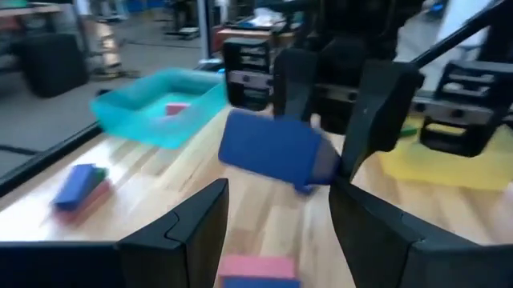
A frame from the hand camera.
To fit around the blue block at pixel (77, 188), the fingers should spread 3.1 cm.
